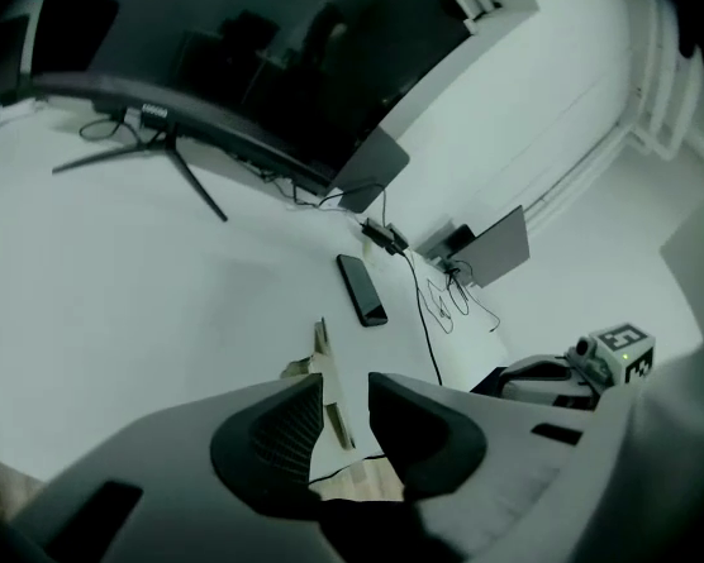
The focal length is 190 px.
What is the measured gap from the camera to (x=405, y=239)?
61.7cm

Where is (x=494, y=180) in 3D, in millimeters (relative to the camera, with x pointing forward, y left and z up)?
(727, -673, 477)

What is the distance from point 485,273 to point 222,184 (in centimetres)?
123.8

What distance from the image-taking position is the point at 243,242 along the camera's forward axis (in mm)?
270

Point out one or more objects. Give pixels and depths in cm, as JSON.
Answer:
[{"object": "clip", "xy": [326, 365], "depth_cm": 22.7}]

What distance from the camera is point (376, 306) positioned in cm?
38.7

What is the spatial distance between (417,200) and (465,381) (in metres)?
0.675

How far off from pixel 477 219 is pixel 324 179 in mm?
998

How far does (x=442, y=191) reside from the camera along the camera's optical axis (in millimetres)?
718

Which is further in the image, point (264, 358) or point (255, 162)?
point (255, 162)

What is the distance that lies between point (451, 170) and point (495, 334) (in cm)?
114.9

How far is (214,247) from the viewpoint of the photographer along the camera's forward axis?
23.0cm

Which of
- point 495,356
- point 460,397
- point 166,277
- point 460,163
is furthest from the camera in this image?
point 495,356

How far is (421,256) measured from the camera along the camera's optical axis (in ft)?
2.903

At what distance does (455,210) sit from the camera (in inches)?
33.01

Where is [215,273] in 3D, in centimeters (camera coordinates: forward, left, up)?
(21.3, 17.4, 1.0)

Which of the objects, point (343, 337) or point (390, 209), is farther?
point (390, 209)

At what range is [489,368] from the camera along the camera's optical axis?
0.711 meters
